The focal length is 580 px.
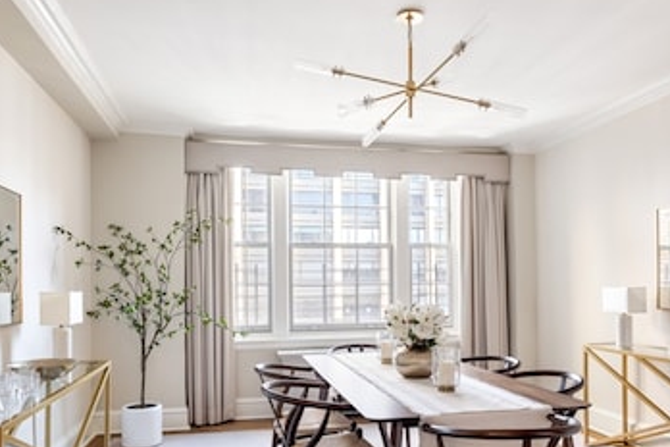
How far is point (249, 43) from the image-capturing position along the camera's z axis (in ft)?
11.6

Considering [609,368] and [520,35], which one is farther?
[609,368]

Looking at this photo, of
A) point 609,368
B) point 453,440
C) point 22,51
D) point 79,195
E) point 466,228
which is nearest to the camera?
point 453,440

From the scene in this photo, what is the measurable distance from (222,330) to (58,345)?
1.55 metres

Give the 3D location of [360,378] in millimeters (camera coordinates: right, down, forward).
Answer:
(139, 837, 3048)

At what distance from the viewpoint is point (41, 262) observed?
3844 mm

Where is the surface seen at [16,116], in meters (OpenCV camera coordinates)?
(-1.81, -0.59, 3.46)

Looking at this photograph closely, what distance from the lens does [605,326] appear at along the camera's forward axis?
474 cm

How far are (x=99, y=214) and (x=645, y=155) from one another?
14.5 feet

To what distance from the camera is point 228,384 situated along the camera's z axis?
17.0ft

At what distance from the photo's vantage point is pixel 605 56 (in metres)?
3.71

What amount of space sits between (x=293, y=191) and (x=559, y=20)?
313 cm

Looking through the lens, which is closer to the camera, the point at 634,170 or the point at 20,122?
the point at 20,122

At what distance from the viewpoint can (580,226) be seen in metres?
5.15

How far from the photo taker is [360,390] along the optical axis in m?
2.74

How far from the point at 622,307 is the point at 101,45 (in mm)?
3799

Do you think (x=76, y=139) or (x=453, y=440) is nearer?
(x=453, y=440)

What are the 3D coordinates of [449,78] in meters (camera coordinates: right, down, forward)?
(0.78, -0.97, 4.08)

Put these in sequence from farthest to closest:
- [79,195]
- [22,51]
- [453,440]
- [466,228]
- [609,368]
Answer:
[466,228], [79,195], [609,368], [22,51], [453,440]

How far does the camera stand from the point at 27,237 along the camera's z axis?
3590 millimetres

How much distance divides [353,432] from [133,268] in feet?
9.05

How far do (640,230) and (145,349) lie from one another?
4.05 metres

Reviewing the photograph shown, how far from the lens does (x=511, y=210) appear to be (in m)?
5.91
